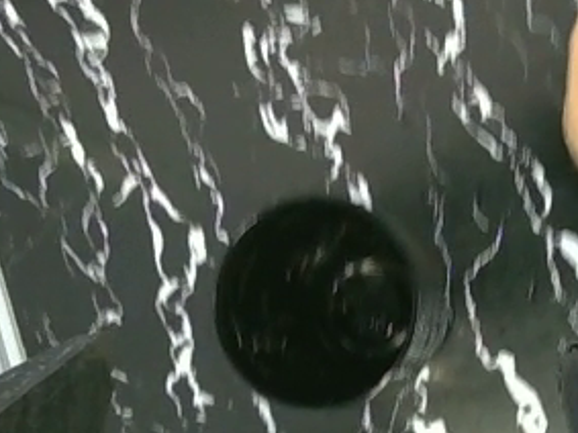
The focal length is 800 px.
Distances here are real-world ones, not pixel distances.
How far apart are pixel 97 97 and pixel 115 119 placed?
0.022 metres

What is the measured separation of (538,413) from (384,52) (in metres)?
0.227

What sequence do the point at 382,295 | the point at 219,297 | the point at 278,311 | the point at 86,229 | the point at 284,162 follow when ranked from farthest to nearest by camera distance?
1. the point at 86,229
2. the point at 284,162
3. the point at 382,295
4. the point at 278,311
5. the point at 219,297

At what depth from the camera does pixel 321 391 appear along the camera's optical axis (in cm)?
33.3

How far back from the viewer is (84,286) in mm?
527

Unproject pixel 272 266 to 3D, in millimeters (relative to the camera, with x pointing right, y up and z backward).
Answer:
(-7, -23, -365)

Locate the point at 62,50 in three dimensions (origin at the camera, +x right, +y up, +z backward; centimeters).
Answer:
(-15.4, 11.3, -56.2)

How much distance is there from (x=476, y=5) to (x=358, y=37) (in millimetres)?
73

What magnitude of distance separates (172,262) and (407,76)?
0.607ft

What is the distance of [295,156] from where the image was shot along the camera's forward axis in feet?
1.605

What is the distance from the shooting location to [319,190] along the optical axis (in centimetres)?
48.0

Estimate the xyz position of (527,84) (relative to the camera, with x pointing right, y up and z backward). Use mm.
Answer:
(135, 74, -446)

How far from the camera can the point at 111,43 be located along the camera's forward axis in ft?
1.802

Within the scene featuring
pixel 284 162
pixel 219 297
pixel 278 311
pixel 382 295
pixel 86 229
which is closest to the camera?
pixel 219 297

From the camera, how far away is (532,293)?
427 millimetres

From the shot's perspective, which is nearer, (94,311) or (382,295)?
(382,295)

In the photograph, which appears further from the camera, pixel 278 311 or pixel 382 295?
pixel 382 295

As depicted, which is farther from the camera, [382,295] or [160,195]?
[160,195]

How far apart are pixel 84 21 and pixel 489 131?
11.33 inches

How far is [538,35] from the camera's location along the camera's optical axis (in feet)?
1.470

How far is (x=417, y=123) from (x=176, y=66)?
6.54 inches

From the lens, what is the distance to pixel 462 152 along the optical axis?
0.453 metres

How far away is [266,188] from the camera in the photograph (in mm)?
492
